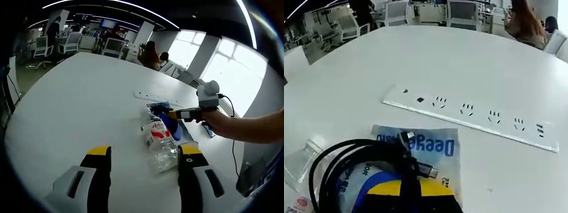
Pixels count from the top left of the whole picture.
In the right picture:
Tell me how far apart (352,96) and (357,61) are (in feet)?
0.578

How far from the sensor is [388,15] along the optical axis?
212.5cm

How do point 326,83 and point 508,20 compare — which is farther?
point 508,20

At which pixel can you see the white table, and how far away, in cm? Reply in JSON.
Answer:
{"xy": [352, 73], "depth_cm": 30.4}

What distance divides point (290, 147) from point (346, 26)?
2995mm

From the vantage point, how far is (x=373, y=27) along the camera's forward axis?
100.02 inches

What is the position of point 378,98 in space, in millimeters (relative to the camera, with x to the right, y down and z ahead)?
(-77, -13, 226)

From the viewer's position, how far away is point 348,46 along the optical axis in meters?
0.510

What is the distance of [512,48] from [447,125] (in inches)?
18.71

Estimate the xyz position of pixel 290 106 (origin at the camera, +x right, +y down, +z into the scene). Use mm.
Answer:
(-322, -8, 228)

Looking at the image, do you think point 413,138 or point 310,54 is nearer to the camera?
point 413,138

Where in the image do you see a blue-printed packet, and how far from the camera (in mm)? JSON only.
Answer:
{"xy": [436, 148], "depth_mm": 128}

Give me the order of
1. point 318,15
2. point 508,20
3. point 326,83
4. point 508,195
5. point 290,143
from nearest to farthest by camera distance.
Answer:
point 508,195 < point 290,143 < point 326,83 < point 508,20 < point 318,15

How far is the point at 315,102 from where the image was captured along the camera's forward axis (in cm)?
22.9

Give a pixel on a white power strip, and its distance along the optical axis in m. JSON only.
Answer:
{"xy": [470, 116], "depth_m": 0.191}

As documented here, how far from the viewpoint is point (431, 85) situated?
0.247m

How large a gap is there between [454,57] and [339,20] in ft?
9.909

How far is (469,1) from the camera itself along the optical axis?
5.045ft

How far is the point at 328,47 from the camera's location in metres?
3.340

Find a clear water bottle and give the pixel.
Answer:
[289,192]

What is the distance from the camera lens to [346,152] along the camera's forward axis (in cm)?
13.2
